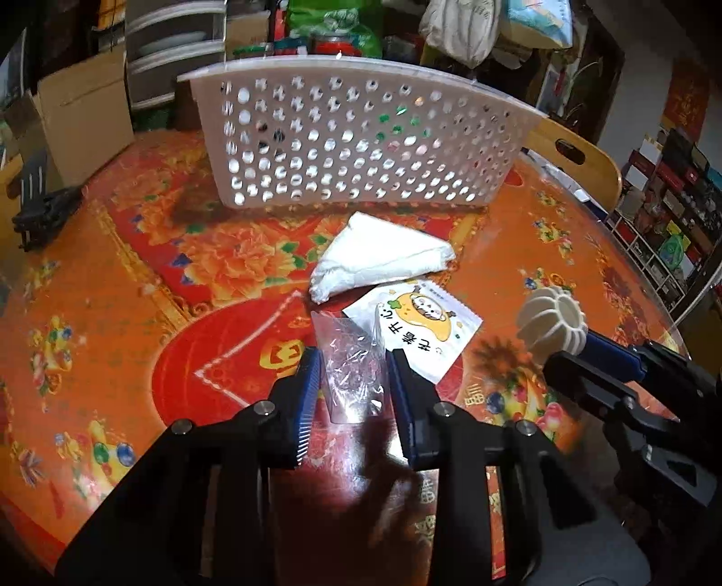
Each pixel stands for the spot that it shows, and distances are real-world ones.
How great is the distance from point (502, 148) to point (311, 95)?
165 millimetres

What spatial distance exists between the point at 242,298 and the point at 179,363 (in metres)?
0.057

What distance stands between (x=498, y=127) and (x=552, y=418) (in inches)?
8.62

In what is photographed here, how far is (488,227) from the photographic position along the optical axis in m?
0.249

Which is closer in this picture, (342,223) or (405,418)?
(405,418)

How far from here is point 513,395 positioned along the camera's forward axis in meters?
0.137

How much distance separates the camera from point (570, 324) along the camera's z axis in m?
0.107

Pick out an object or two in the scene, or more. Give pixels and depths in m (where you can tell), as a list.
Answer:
- clear crinkled plastic bag [350,365]
- white perforated basket [357,149]: 0.183 m
- white printed packet [418,325]: 0.153 m

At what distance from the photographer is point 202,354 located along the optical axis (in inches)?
5.38

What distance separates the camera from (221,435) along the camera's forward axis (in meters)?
0.064

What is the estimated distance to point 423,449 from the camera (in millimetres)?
66

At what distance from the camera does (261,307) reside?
0.163 m

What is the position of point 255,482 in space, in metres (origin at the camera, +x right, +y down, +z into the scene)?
(-0.023, 0.046, 0.049)

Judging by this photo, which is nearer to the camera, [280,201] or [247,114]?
[247,114]

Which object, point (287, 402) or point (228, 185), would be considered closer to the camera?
point (287, 402)

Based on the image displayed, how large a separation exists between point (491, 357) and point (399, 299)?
70 millimetres

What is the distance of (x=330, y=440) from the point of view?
0.117 meters

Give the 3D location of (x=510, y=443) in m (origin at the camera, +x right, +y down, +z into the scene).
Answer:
(0.046, 0.047, 0.061)
